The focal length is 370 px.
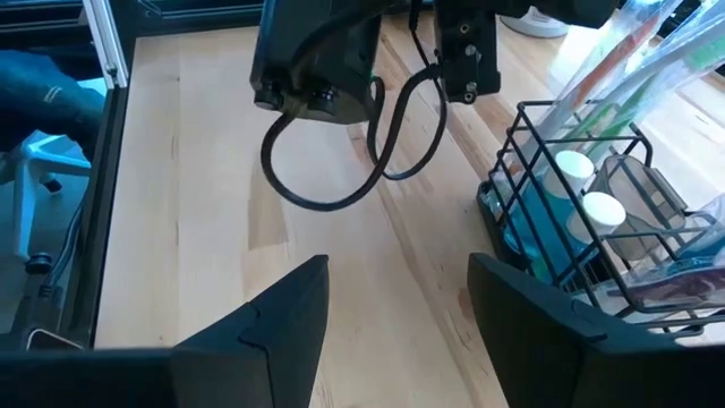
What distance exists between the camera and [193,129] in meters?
0.360

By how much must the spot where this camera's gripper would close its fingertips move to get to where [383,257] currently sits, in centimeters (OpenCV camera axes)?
(0.0, 2.4, 17.5)

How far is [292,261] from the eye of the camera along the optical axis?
27.8 centimetres

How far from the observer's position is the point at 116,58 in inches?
15.51

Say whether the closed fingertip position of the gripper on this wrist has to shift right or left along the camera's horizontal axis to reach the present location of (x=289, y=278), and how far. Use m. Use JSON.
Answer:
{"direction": "left", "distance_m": 0.030}

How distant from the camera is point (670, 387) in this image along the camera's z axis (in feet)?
0.144

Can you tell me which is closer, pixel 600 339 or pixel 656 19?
pixel 600 339

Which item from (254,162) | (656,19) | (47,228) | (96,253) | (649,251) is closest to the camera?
(656,19)

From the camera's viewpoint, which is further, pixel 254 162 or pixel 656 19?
pixel 254 162

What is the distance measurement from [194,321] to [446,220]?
20.5 cm

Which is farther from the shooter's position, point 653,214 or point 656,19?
point 653,214

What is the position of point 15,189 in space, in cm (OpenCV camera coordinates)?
(-110.7, -4.2, 113.1)

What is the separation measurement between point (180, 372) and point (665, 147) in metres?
0.489

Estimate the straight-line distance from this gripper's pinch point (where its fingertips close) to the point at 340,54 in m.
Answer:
0.097

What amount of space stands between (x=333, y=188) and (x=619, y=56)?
0.223 meters

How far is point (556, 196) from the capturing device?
0.726 ft

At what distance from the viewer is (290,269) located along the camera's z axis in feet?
0.898

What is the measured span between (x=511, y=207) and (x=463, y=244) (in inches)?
1.88

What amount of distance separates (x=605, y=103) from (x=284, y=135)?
10.58 inches

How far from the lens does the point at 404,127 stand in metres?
0.381

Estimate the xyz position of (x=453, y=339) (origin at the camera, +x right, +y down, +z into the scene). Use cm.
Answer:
(5.7, 9.3, 24.8)

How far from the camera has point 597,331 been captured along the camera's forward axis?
6.1cm

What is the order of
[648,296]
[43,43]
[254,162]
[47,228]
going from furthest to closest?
1. [47,228]
2. [43,43]
3. [254,162]
4. [648,296]

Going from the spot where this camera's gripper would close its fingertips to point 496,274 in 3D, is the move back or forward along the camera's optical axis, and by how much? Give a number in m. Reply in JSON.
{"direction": "back", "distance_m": 0.021}

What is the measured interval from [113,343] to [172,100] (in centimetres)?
25.6

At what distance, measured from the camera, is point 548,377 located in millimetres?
67

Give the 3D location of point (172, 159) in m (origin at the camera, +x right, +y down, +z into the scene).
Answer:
(-0.181, -0.041, 0.335)
